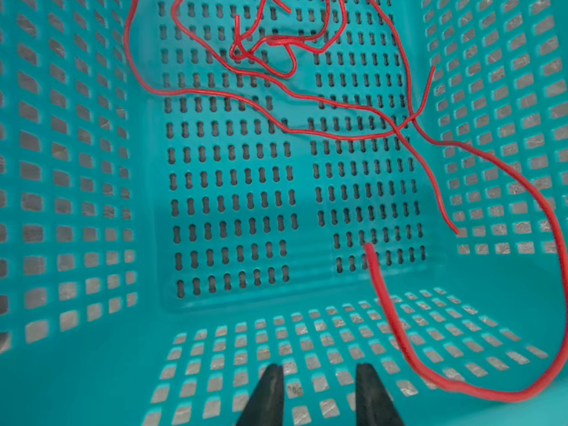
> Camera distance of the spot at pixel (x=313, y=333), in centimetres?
About 15.9 centimetres.
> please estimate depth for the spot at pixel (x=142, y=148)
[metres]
About 0.192 metres.
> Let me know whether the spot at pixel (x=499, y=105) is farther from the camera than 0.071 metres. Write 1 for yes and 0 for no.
1
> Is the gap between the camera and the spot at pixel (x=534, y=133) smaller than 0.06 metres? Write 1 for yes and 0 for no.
0
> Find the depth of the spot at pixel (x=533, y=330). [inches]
About 5.3 inches.
